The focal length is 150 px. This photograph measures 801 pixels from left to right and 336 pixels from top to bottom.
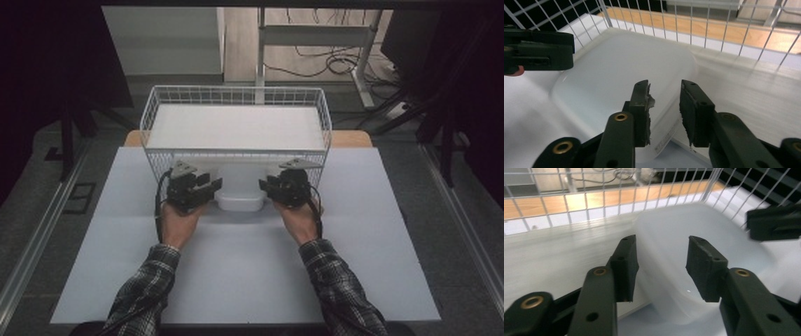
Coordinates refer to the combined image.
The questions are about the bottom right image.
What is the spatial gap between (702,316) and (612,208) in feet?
0.740

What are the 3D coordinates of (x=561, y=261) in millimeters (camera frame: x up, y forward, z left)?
(-11, 176, 105)

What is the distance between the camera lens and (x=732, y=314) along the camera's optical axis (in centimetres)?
6.6

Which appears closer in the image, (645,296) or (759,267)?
(645,296)

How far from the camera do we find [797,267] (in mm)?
276

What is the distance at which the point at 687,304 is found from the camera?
184 mm

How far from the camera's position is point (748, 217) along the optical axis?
0.168 meters

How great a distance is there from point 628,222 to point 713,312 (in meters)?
0.178

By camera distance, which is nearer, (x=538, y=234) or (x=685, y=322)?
(x=685, y=322)

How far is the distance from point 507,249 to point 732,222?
364 mm

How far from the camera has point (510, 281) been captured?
15.0 cm

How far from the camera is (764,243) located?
0.307 meters

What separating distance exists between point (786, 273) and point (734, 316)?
0.275 m

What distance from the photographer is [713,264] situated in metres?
0.076

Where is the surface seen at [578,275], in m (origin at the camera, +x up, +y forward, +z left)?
(-0.026, 0.168, 0.083)

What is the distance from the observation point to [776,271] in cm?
25.8

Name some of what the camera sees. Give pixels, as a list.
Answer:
- white dish (675, 236)

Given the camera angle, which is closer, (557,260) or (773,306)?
(773,306)
